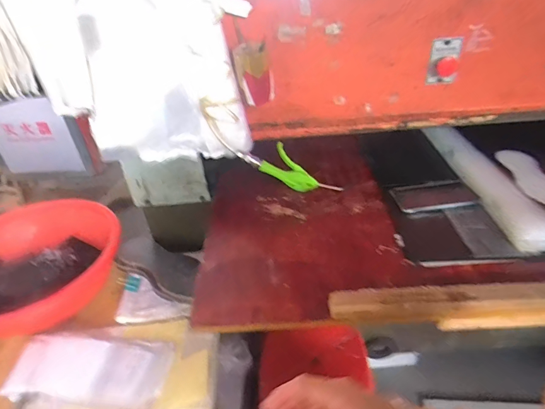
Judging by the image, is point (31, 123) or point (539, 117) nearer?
point (539, 117)

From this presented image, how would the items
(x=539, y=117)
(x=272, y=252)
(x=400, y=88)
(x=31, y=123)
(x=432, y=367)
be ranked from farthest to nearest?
(x=31, y=123) → (x=432, y=367) → (x=539, y=117) → (x=400, y=88) → (x=272, y=252)

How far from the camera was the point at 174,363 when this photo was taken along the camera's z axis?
72.5cm

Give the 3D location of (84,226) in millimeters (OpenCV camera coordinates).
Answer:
(-523, 60, 979)

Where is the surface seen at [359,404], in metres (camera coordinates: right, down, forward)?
(0.073, 0.170, 0.298)

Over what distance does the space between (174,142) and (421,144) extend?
705 millimetres

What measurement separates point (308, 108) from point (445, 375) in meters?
1.336

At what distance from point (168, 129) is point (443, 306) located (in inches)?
23.19

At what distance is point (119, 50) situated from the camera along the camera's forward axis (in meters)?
0.628

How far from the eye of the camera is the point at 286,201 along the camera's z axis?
0.810 metres

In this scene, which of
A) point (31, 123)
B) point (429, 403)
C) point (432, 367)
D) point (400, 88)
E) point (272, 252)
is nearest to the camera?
point (272, 252)

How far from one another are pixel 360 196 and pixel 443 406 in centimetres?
103.6

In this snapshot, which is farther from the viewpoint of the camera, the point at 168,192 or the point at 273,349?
the point at 273,349

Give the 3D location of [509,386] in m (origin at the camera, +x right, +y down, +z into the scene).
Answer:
(0.983, 0.755, 1.462)

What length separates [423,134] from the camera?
39.62 inches

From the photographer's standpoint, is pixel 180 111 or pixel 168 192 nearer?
pixel 180 111

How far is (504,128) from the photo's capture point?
0.834 metres

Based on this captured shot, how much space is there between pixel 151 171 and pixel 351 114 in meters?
0.491

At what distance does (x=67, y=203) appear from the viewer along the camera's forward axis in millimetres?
974

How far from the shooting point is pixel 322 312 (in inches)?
21.94

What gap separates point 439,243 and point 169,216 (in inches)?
25.59

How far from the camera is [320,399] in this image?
0.304m

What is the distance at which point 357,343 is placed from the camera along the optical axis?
955 millimetres
